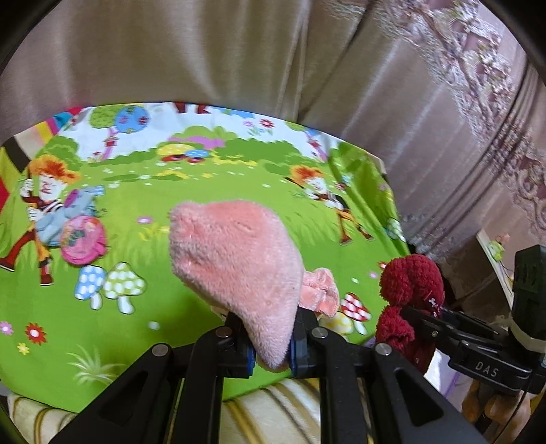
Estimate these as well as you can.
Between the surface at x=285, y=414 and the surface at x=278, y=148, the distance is 58.0 cm.
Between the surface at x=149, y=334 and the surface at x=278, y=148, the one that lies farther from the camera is the surface at x=278, y=148.
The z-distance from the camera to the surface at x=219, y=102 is 49.4 cm.
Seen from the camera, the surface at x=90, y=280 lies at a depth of 19.0 cm.
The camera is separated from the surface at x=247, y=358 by 6.7 cm.
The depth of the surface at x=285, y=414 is 14.0 cm.
